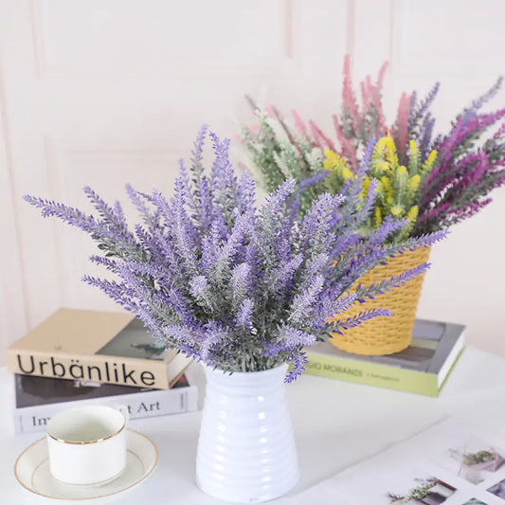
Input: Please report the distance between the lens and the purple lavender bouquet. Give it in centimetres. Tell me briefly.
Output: I'd estimate 107 cm.
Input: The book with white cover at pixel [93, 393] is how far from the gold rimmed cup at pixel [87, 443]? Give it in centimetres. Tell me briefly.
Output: About 19 cm.
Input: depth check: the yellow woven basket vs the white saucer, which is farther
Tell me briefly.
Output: The yellow woven basket is deeper.
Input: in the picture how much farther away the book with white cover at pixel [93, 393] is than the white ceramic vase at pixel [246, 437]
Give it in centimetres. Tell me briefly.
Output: Estimated 20 cm.
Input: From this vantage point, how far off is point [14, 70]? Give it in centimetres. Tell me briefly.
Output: Estimated at 183 cm.
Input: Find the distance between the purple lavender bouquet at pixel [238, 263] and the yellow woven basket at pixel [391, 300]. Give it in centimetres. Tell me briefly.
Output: Around 36 cm, point to point.
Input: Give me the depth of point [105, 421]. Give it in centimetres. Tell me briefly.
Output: Around 119 cm.
